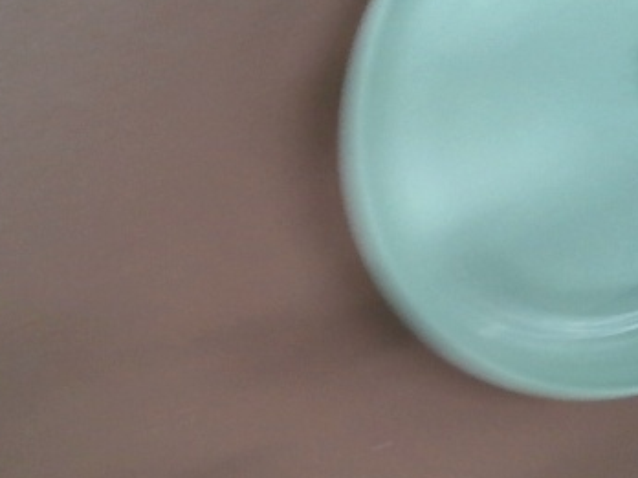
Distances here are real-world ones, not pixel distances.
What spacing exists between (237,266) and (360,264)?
0.046 metres

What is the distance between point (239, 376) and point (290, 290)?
0.138 ft

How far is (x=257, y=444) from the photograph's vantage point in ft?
0.950

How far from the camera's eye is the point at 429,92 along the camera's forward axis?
0.245 m

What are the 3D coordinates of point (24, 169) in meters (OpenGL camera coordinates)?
(-0.102, 0.024, -0.253)

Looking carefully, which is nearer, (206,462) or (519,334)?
(519,334)

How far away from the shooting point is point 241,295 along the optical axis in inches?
10.63

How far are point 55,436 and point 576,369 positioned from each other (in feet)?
0.683

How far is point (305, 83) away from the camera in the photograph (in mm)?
248

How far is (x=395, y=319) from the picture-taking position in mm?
276

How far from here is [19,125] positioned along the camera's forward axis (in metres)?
0.248

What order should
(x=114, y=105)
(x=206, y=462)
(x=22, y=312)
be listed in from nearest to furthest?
(x=114, y=105) < (x=22, y=312) < (x=206, y=462)

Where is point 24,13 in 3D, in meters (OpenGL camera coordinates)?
(-0.094, 0.072, -0.238)

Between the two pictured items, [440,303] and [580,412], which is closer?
[440,303]

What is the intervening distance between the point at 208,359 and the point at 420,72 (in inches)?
5.28

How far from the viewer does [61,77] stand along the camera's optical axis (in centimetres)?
24.4

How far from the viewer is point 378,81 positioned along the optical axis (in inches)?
9.12

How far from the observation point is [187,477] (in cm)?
29.3

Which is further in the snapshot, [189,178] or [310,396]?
[310,396]

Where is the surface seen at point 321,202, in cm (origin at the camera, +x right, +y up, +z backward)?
(0.1, 1.3, -26.0)

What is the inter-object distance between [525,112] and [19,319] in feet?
0.657

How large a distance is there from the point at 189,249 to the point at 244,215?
0.024 metres

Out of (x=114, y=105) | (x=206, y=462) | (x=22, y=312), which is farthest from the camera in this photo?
(x=206, y=462)
